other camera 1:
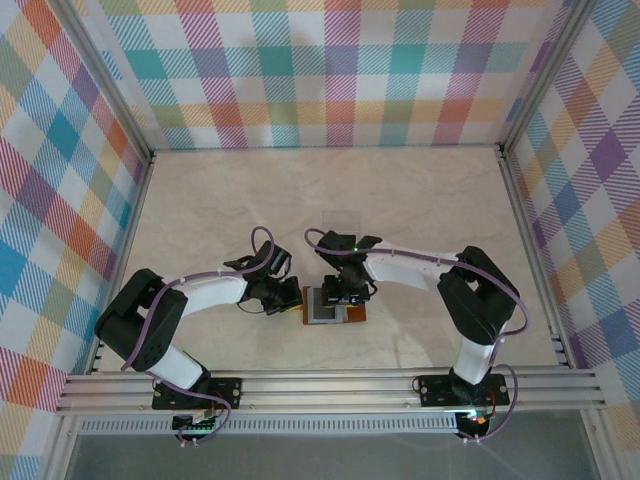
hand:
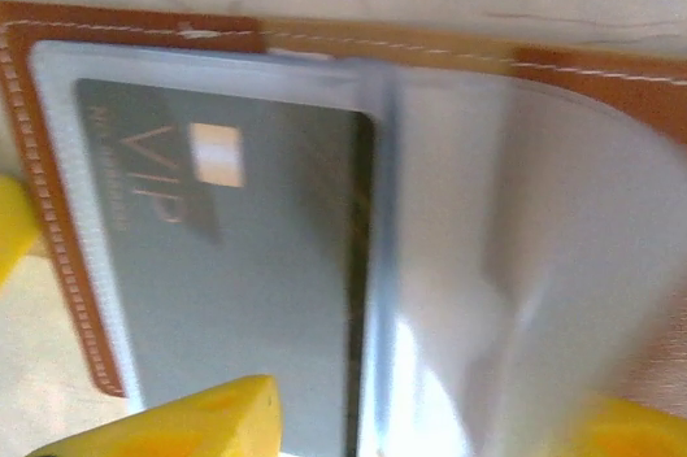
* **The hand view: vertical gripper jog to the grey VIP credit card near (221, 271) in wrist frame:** 0.6 inches up
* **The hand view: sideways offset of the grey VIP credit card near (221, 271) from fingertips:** 1.4 inches to the left
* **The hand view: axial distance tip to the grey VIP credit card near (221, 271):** 0.8 inches
